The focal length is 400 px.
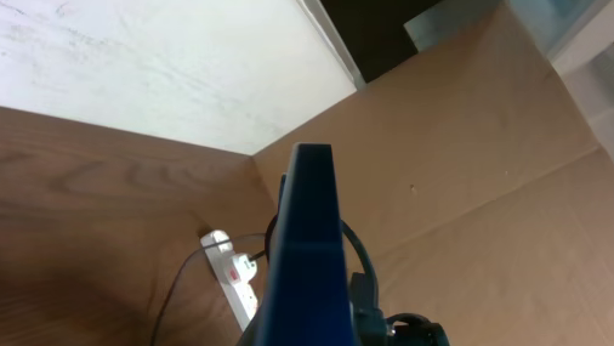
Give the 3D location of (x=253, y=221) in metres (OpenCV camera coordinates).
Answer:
(-0.130, 0.117, 0.950)

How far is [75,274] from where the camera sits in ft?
1.461

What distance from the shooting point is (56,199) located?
475mm

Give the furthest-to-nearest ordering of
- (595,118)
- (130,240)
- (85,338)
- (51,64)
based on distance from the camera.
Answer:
(595,118), (130,240), (51,64), (85,338)

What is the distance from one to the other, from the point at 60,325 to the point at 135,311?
10.5 centimetres

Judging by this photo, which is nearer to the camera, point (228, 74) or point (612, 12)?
point (228, 74)

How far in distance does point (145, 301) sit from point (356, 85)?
0.727 meters

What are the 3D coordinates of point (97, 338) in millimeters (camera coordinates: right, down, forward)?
(-234, 184, 429)

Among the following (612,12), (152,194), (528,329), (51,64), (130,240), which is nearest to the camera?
(51,64)

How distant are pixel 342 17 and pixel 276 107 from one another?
253 millimetres

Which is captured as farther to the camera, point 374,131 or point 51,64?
point 374,131

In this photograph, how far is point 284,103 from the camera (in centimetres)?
91.1

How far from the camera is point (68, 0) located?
0.387 metres

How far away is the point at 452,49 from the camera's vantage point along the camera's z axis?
977 millimetres

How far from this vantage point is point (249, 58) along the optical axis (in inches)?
25.84

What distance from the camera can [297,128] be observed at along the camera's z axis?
1.107m

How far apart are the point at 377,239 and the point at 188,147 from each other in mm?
517

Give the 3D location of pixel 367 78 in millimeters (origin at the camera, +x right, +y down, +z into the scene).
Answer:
(153, -241, 1017)

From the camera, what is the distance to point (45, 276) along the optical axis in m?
0.412

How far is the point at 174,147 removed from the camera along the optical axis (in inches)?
31.20

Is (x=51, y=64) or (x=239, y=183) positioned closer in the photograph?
(x=51, y=64)

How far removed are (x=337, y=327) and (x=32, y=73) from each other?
1.704 ft

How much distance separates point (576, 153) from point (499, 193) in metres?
0.182
